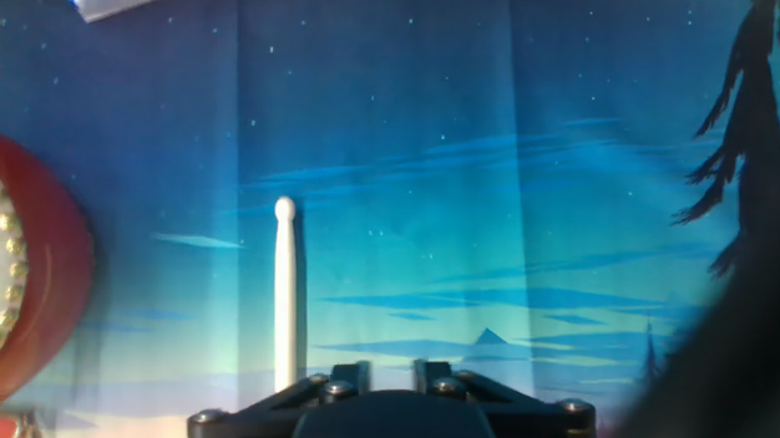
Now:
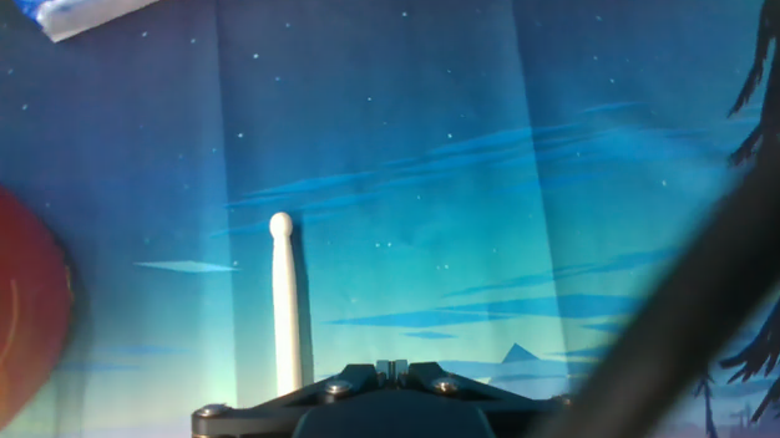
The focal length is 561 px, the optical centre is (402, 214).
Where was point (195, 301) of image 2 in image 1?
[203, 273]
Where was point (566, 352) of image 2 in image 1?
[531, 338]
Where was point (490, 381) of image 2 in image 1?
[462, 360]
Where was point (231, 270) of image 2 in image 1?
[238, 247]
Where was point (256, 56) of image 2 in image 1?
[271, 50]
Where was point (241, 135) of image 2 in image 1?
[253, 122]
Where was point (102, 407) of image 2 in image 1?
[115, 362]
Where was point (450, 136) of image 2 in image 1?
[443, 138]
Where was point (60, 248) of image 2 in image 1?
[82, 217]
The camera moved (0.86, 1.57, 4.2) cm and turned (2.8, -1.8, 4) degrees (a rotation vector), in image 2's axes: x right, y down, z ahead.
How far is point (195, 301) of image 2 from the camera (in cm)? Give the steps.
In image 1: (203, 273)
Lens distortion: small
Corrected for the turn = (203, 273) rotated by (-2.8, 1.8, -4) degrees = (227, 313)
Disparity in x = 227 - 195 = 32 px
Pixels from centre = 227 - 402 = -175 px
Depth = (focal length * move right - pixels from centre * move ahead) / disparity = (561 * 0.86 - (-175) * 4.2) / 32 = (482.46 - (-735)) / 32 = 1217.46 / 32 = 38.0 cm
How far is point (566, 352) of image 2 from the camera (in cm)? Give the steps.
In image 1: (531, 338)
Lens distortion: small
Corrected for the turn = (531, 338) rotated by (-2.8, 1.8, -4) degrees = (561, 358)
Disparity in y = 358 - 352 = 6 px, too small to triangulate
Estimated depth ≈ 39.4 cm
